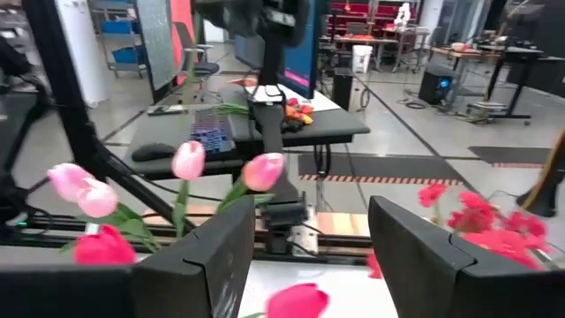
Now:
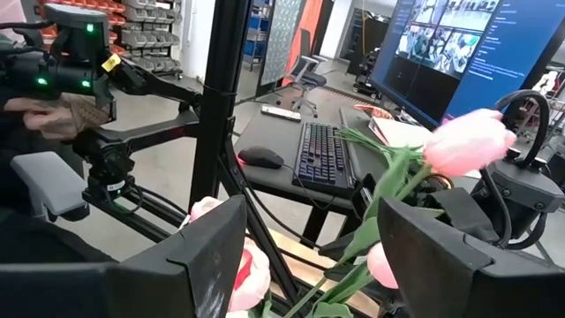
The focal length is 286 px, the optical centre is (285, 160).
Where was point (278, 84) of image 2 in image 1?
[174, 83]
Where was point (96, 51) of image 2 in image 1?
out of view
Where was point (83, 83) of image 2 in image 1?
out of view
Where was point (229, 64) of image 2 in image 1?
[68, 83]
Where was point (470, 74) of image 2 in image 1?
hidden
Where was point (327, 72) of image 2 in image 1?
[222, 57]
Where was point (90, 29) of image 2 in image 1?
out of view
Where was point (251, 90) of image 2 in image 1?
[147, 98]
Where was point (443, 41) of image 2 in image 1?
hidden
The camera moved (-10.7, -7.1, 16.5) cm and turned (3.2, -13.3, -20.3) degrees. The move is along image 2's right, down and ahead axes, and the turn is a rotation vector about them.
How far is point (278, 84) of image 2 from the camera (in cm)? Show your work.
In image 1: (174, 83)
Lens distortion: small
With the camera's turn undone = (174, 83) rotated by (-3.2, 13.3, 20.3) degrees = (273, 83)
Parallax in x = 273 - 278 = -5 px, too small to triangulate
Depth by eye: about 454.6 cm
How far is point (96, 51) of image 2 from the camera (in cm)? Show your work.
In image 1: out of view, so can't triangulate
Depth by eye: about 43.8 cm
